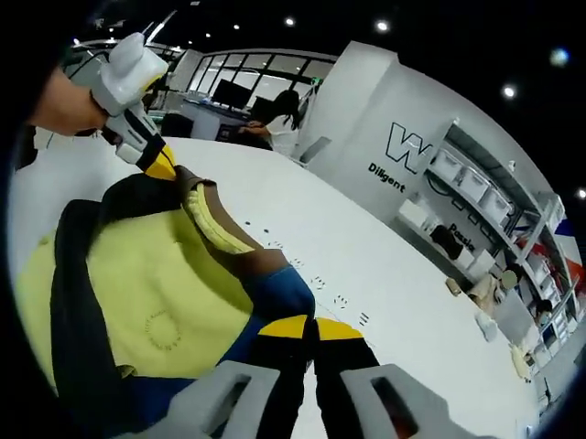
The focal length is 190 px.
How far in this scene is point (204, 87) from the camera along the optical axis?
13.217 feet

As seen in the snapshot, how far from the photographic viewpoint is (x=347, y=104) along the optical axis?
1955 mm

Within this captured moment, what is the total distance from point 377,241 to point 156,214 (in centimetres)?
52.5

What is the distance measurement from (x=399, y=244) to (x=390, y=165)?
185.5 cm

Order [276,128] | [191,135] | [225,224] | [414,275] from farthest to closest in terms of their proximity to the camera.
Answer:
[191,135] > [276,128] > [414,275] > [225,224]

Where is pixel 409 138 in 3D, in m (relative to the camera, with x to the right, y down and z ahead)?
(1.294, -1.105, 1.929)

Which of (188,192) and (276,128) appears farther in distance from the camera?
(276,128)

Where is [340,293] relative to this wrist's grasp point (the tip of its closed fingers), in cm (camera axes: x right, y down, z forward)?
(4.1, 3.8, 13.9)

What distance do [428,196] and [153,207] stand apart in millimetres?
2467

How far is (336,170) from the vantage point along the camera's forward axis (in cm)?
244.2

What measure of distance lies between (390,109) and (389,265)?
2.38m

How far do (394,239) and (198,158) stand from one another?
680mm

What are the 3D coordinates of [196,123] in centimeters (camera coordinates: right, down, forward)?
(-126.1, -123.0, 176.7)

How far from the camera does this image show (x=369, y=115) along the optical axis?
208.1cm

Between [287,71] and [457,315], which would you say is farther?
[287,71]

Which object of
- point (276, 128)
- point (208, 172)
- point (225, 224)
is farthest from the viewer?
point (276, 128)

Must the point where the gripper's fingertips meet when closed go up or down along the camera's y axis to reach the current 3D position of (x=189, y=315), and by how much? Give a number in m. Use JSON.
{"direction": "down", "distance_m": 0.021}

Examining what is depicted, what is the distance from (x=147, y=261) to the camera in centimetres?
14.4

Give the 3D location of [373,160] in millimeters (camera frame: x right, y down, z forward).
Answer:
(864, -854, 2210)

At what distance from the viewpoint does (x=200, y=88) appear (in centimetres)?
411.1

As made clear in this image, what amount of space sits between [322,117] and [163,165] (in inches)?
93.68

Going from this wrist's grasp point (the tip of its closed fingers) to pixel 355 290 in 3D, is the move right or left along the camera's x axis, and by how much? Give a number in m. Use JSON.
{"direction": "right", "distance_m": 0.071}

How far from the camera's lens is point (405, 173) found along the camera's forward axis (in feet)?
6.75

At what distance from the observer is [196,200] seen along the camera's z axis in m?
0.17

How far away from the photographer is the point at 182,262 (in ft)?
0.57

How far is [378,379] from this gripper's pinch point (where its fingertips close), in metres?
0.08

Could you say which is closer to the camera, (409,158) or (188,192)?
(188,192)
